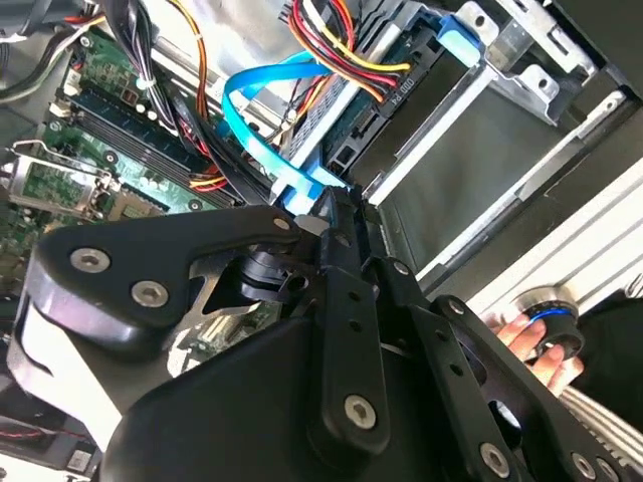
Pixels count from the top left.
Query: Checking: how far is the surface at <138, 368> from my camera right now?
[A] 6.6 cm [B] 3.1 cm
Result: [A]
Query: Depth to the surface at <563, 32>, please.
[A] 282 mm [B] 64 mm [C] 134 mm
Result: [C]
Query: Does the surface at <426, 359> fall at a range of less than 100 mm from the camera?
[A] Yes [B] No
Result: [A]
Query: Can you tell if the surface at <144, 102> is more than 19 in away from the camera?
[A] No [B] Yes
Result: [A]
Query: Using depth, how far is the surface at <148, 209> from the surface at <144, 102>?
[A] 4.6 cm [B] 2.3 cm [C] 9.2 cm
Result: [C]
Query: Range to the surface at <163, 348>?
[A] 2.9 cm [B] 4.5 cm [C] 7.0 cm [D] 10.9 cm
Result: [C]
